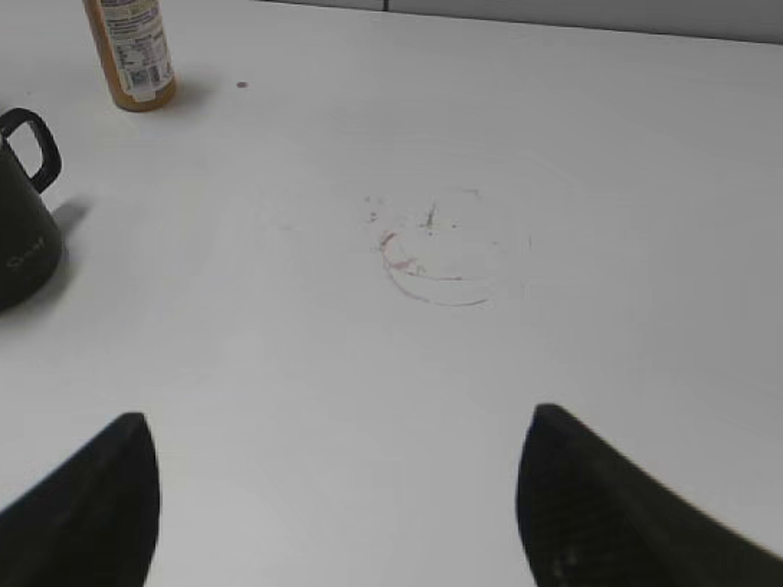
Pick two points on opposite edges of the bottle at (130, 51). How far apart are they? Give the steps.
Real span ≈ 4.8 cm
Opposite edges: (100, 58), (166, 44)
Span in the image = √((166 - 100)² + (58 - 44)²) = 67 px
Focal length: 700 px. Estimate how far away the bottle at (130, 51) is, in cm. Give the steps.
Distance = focal length × real span / span in the image = 700 × 4.8 / 67 = 50.1 cm
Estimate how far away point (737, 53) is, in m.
0.579
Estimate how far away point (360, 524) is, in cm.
33.2
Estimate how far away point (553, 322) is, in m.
0.406
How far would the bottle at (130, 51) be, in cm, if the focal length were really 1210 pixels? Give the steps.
Distance = focal length × real span / span in the image = 1210 × 4.8 / 67 = 86.7 cm
